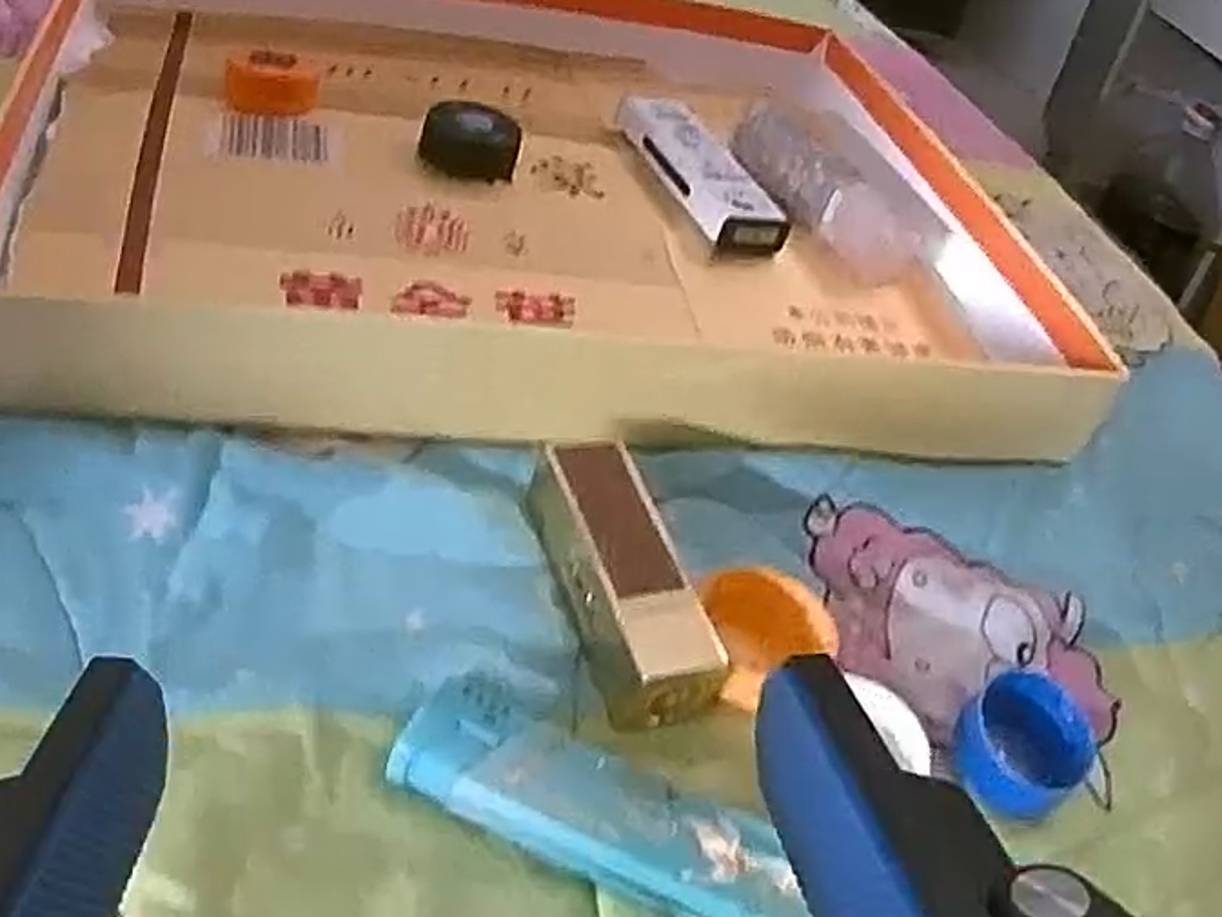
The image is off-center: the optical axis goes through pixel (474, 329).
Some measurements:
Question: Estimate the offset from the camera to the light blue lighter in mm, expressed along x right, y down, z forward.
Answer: [22, 72, 171]

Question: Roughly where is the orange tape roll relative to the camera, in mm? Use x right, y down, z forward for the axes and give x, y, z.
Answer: [-59, -91, 322]

